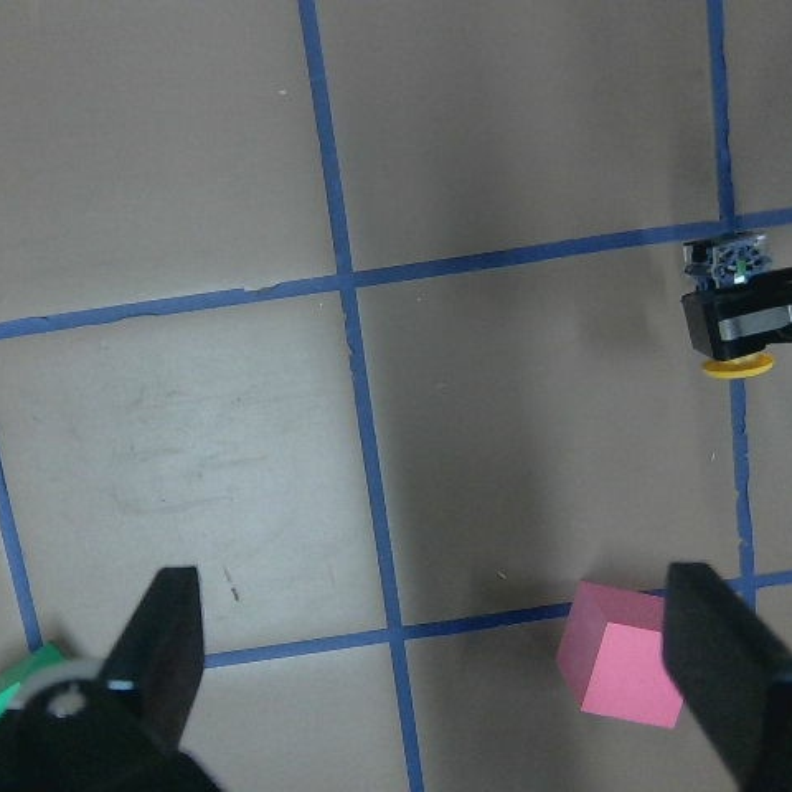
(1) Which way, up or down in its own camera frame, should the end effector shift to point directly at the pink cube @ (611, 660)? Reply in plain English.
Solution: The answer is down.
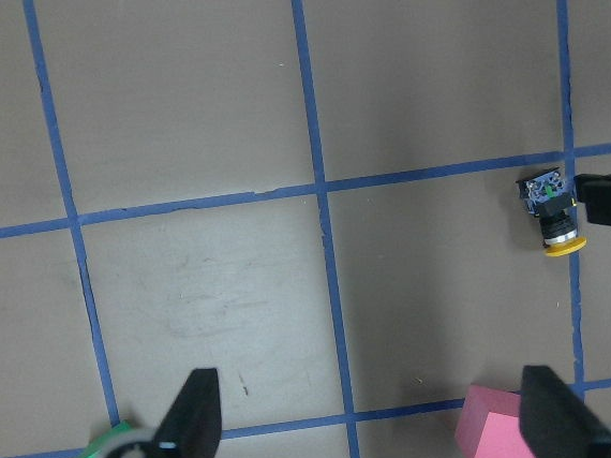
(2) Which way, up or down in its own camera frame, should the end effector shift to point directly at the pink cube @ (490, 440)? Reply in plain English.
Solution: The answer is down.
